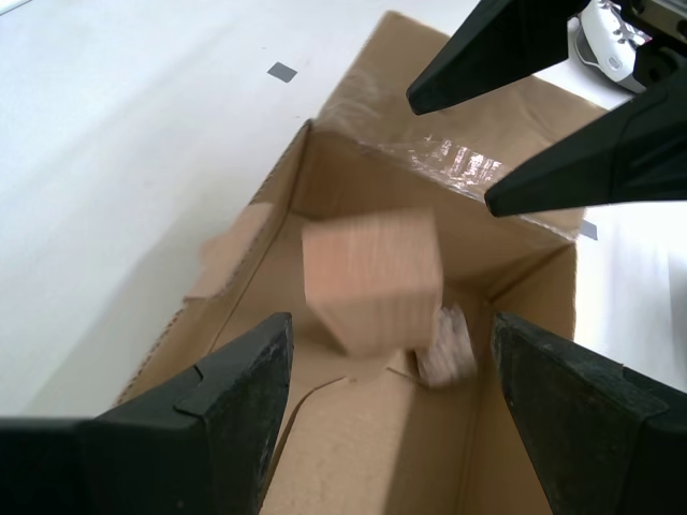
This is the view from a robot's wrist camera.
The spot at pixel (257,406) appears at a camera distance of 3.1 inches.
Between the spot at pixel (257,406) and the spot at pixel (271,362), the distance is 0.4 inches.
Between the spot at pixel (658,451) and the spot at pixel (543,346), the one that lies farther from the camera is the spot at pixel (543,346).
The spot at pixel (581,491) sits 2.8 inches from the camera.
Relative to the camera, the spot at pixel (525,327) sits at a depth of 3.7 inches.
The spot at pixel (271,362) has a depth from the camera of 3.4 inches.
